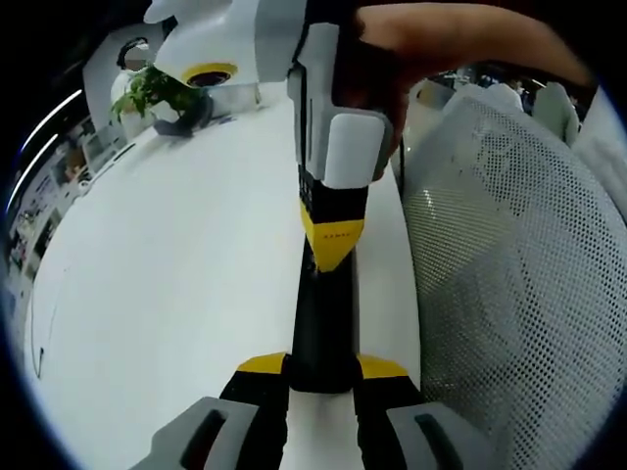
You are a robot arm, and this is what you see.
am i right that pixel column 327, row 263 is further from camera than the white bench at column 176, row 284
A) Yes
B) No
B) No
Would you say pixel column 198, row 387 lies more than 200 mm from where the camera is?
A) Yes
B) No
B) No
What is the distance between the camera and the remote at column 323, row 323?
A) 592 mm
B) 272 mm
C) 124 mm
C) 124 mm
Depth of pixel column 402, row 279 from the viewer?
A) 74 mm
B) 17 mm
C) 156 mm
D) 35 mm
C) 156 mm
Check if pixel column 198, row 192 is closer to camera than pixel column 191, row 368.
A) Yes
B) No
B) No
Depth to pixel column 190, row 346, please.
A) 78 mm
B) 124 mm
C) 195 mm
B) 124 mm
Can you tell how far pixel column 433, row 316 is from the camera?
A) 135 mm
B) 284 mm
A) 135 mm
